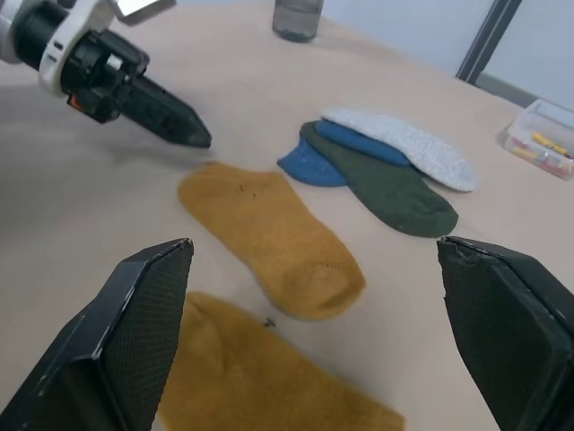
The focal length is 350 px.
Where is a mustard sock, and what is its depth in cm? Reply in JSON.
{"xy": [238, 379], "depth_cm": 18.3}
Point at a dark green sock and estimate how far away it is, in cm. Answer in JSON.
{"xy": [393, 192], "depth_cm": 32.7}
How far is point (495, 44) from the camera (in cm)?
70.6
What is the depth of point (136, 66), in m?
0.258
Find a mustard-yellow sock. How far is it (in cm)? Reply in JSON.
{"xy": [308, 271], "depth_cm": 25.0}
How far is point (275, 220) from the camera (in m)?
0.281
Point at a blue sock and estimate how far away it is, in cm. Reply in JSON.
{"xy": [345, 136], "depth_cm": 35.2}
